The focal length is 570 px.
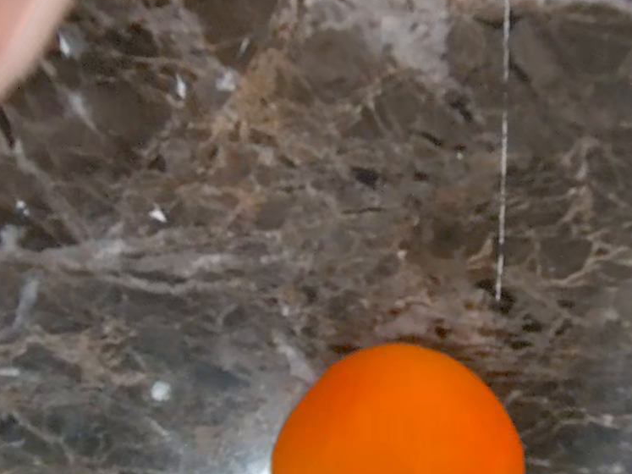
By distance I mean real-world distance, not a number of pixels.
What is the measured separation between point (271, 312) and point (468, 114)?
0.051 metres

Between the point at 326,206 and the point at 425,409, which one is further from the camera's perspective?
the point at 326,206

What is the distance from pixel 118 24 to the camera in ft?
0.369

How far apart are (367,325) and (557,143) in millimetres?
47

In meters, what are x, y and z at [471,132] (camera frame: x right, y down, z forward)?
(0.028, -0.017, 0.100)

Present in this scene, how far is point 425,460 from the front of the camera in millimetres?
82

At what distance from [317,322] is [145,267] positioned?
0.115 ft

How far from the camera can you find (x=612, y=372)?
99 mm

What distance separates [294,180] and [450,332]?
40mm

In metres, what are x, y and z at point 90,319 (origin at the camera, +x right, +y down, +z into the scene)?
(-0.043, 0.016, 0.122)

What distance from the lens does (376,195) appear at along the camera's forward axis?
106 mm

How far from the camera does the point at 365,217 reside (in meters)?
0.107

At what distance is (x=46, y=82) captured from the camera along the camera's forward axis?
4.62 inches

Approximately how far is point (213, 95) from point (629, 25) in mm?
73

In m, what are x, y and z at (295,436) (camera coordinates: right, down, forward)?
(-0.003, 0.031, 0.094)

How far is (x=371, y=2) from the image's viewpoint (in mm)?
102

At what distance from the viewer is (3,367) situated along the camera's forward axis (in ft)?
0.420

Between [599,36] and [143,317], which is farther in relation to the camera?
[143,317]

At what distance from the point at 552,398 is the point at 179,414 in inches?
2.97

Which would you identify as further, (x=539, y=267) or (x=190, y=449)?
(x=190, y=449)

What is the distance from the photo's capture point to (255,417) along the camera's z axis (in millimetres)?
117
